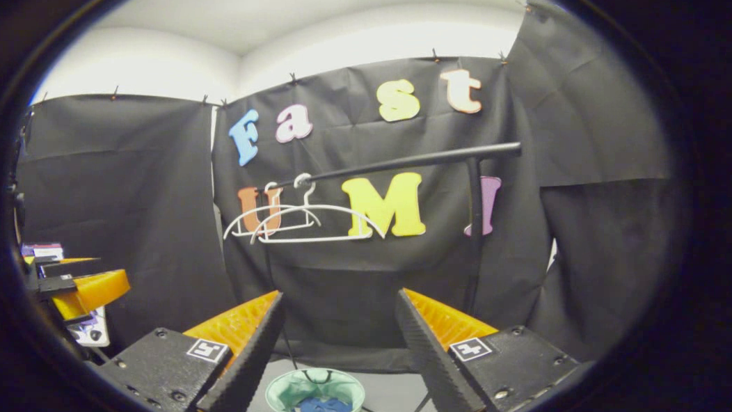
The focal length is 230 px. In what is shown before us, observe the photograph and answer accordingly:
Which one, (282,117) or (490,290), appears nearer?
(490,290)

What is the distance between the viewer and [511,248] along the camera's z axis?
83.9cm

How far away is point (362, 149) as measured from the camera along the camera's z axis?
99.3cm

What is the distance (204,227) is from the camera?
1031mm

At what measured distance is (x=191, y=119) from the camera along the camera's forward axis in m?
0.952

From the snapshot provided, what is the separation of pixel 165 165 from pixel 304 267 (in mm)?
1042

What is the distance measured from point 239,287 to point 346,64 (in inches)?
65.32

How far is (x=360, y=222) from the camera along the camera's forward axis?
92.3cm

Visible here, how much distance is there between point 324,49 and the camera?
1260mm

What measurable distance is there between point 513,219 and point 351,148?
83.3 centimetres

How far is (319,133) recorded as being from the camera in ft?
3.374

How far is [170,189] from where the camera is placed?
0.868m

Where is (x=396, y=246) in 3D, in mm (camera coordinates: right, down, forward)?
(137, 199, 943)

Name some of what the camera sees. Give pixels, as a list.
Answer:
- hangers (302, 223)
- garment (321, 408)

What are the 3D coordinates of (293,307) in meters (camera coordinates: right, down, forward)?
(-0.374, 0.630, 1.036)

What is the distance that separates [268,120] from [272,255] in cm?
86.4
